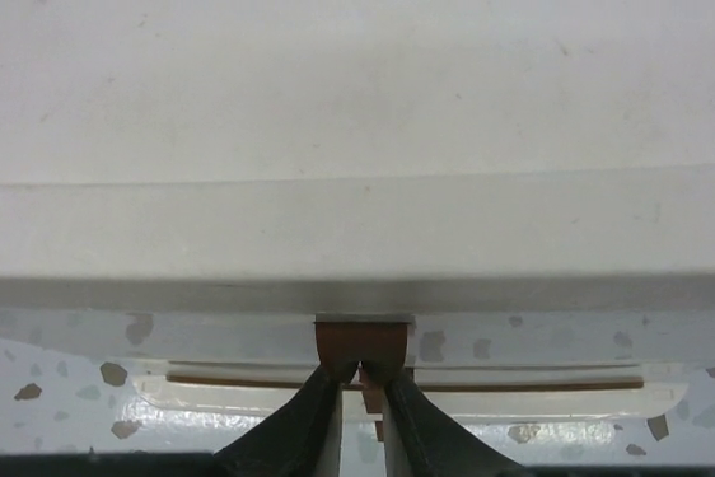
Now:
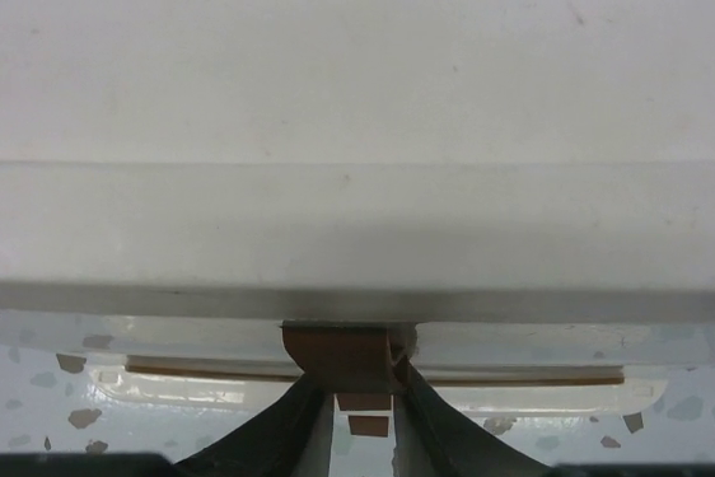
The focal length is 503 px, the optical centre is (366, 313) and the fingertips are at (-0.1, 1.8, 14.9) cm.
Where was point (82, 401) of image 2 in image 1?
[124, 412]
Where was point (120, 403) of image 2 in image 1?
[159, 413]
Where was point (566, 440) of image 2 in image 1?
[591, 448]
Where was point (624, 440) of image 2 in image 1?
[649, 448]
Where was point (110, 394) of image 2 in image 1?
[151, 404]
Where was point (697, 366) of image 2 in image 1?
out of view
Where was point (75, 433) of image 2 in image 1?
[118, 442]
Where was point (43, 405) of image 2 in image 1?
[88, 416]
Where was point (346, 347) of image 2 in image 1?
[373, 341]
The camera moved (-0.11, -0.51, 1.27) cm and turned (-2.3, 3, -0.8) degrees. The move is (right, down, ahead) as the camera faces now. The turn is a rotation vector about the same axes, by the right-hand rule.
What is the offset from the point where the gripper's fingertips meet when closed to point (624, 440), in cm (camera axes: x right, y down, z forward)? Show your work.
Match in image 1: (649, 448)
Lens distortion: small
Without the rotation = (649, 448) rotated by (2.3, -3, 0.8) degrees = (611, 427)
Disparity in x = 611 - 624 = -13 px
Pixels from centre = 611 - 366 = 245 px
Depth = (focal length * move right - pixels from centre * move ahead) / disparity = (503 * (-0.11) - 245 * 1.27) / (-13) = (-55.33 - 311.15) / (-13) = -366.48 / (-13) = 28.2 cm
Right of the camera: about 14.6 cm
Down from the camera: about 7.2 cm
Offset = (right, down, depth) - fingertips = (14.6, 7.2, 28.2) - (-0.1, 1.8, 14.9) = (14.7, 5.4, 13.3) cm
Between the fingers? no
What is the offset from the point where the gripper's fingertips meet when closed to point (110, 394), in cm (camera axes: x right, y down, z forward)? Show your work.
Match in image 1: (151, 404)
Lens distortion: small, but there's too little parallax to triangulate reliably
Depth: about 31.1 cm
Right of the camera: about -16.0 cm
Down from the camera: about 5.1 cm
Offset = (right, down, depth) - fingertips = (-16.0, 5.1, 31.1) - (-0.1, 1.8, 14.9) = (-15.9, 3.3, 16.2) cm
Between the fingers? no
